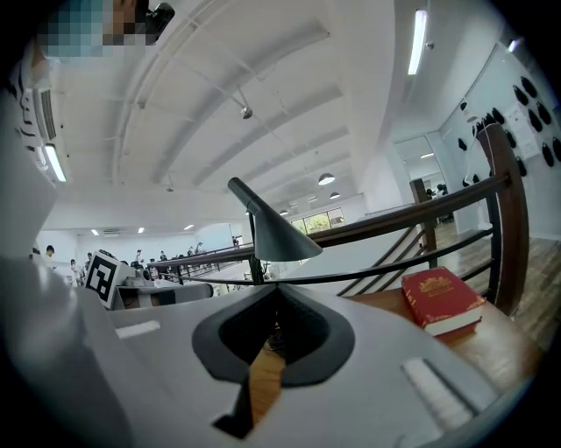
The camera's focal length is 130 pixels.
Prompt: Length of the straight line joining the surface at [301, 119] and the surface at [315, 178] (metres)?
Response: Approximately 3.64 meters.

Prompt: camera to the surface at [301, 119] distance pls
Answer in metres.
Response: Approximately 3.05 meters.

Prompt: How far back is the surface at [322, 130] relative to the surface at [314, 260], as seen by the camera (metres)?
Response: Approximately 1.51 meters.

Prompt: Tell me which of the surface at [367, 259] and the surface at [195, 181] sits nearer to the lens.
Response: The surface at [367, 259].

